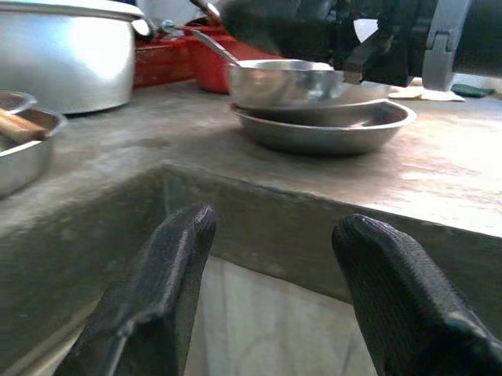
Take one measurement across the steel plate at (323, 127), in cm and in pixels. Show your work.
Real size ≈ 3.7 cm
Edge pixels: (323, 108), (324, 155)
Size in pixels = √((324 − 323)² + (155 − 108)²) = 47 px
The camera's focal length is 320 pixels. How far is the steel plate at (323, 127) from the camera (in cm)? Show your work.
Distance from the camera = focal length × real size / size in pixels = 320 × 3.7 / 47 = 25.2 cm
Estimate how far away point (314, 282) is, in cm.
22.6
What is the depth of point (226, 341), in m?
0.348
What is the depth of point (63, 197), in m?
0.194
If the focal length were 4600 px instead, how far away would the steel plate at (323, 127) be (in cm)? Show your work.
Distance from the camera = focal length × real size / size in pixels = 4600 × 3.7 / 47 = 362.1 cm
